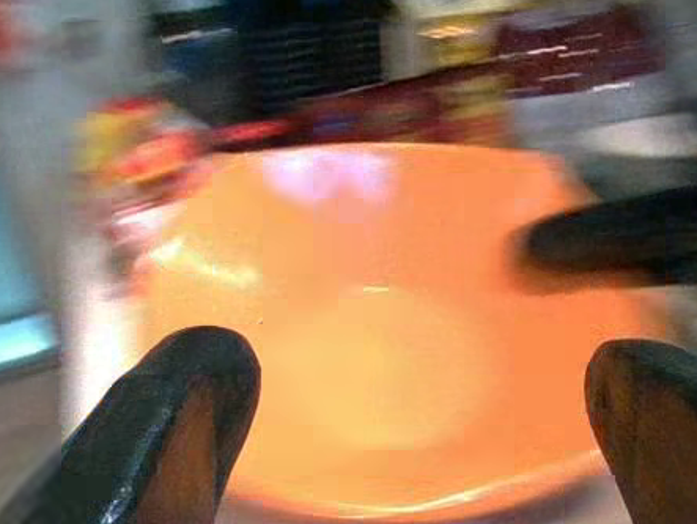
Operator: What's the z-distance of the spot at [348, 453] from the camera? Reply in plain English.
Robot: Relative to the camera, the spot at [348, 453] sits at a depth of 226 millimetres.
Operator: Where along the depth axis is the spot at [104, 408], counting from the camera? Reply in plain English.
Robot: From the lens, the spot at [104, 408] is about 73 millimetres away.
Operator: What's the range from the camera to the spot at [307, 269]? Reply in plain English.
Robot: The camera is separated from the spot at [307, 269] by 303 millimetres.
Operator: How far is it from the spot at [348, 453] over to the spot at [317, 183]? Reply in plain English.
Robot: The spot at [348, 453] and the spot at [317, 183] are 137 millimetres apart.
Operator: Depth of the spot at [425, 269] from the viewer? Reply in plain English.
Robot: From the lens, the spot at [425, 269] is about 297 millimetres away.
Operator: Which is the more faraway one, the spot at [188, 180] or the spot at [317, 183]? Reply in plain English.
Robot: Of the spot at [188, 180] and the spot at [317, 183], the one sitting further away is the spot at [188, 180].
